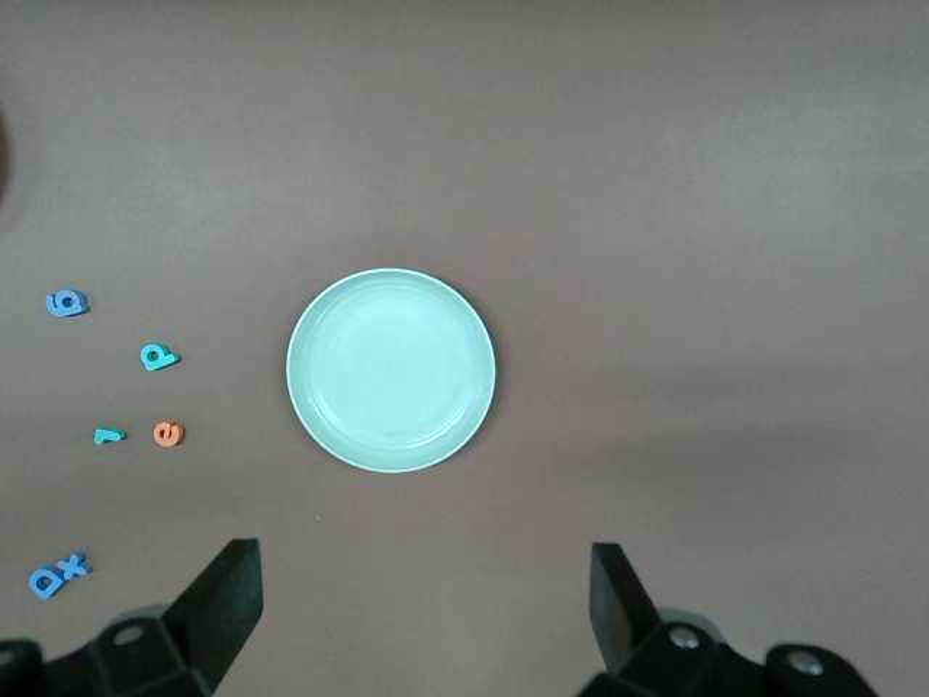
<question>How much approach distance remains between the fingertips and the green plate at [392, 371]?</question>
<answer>0.396 m or so.</answer>
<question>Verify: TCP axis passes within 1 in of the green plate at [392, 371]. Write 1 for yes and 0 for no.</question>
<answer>0</answer>
